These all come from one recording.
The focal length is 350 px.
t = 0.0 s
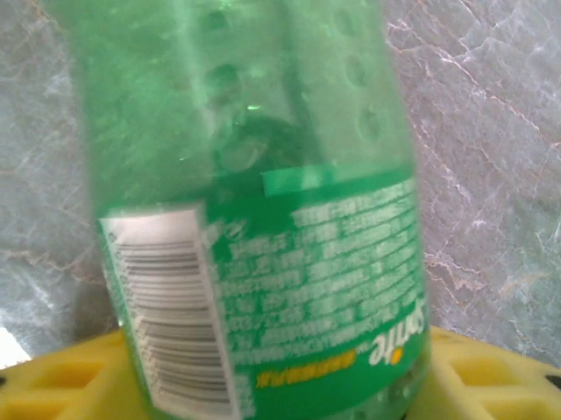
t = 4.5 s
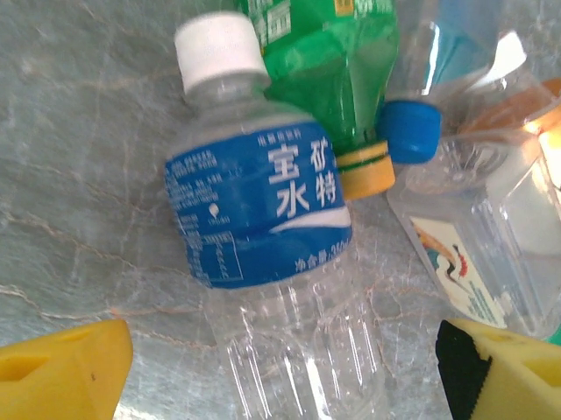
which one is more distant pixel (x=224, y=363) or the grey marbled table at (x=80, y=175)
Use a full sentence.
Of the two, pixel (x=224, y=363) and the grey marbled table at (x=80, y=175), the farther is pixel (x=224, y=363).
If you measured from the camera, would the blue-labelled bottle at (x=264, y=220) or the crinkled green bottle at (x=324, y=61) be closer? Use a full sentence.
Between the blue-labelled bottle at (x=264, y=220) and the crinkled green bottle at (x=324, y=61), the one closer to the camera is the blue-labelled bottle.
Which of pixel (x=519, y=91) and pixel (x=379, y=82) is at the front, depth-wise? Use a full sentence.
Checking pixel (x=519, y=91) against pixel (x=379, y=82), the one with less depth is pixel (x=379, y=82).
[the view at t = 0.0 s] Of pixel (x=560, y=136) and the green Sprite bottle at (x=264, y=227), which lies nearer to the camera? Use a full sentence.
From the camera's viewpoint, the closer of pixel (x=560, y=136) and the green Sprite bottle at (x=264, y=227) is the green Sprite bottle at (x=264, y=227).
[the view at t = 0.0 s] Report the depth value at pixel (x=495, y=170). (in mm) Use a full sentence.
The depth at pixel (x=495, y=170) is 133 millimeters.
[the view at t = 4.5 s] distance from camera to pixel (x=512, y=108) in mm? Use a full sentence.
From the lens, pixel (x=512, y=108) is about 178 millimeters away.
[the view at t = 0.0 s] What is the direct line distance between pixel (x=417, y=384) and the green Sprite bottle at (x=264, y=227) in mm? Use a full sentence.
The real-world distance between pixel (x=417, y=384) and the green Sprite bottle at (x=264, y=227) is approximately 44 millimeters.
